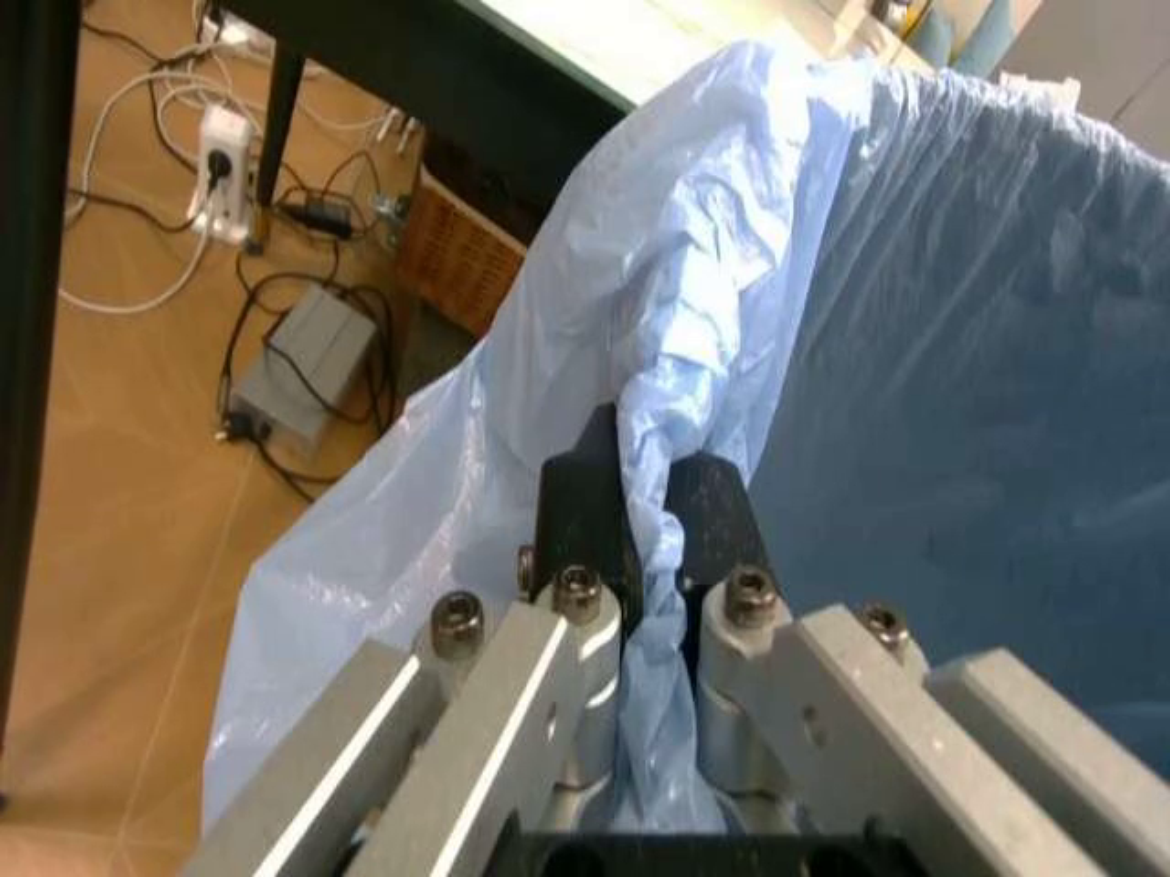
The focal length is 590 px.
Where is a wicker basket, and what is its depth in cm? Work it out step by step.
Location: (461, 260)
Edges: (417, 293), (480, 214)
Size in the image = sqrt((480 - 417)^2 + (293 - 214)^2) = 101 px
True size ≈ 16.1 cm
Depth = focal length * true size / size in the image = 590 * 16.1 / 101 = 94.0 cm
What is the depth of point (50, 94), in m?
0.267
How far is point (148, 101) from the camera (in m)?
1.110
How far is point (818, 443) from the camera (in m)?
0.208
